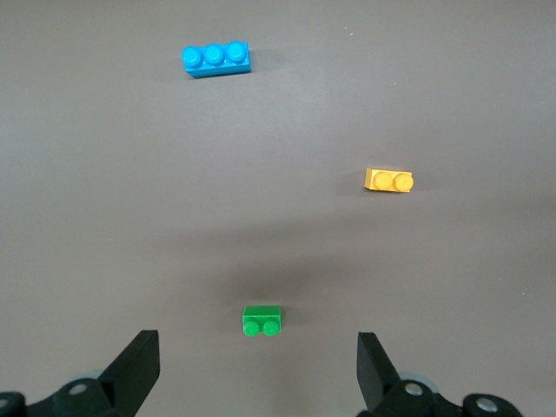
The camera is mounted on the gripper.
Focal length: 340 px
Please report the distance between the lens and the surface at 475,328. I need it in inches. 23.8 in
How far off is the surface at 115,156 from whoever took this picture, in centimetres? 54.4 cm
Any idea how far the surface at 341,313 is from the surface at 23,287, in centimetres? 55.9 cm
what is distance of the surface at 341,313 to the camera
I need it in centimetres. 59.8 cm
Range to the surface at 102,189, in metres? 0.553 m
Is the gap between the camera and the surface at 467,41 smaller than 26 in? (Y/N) Y
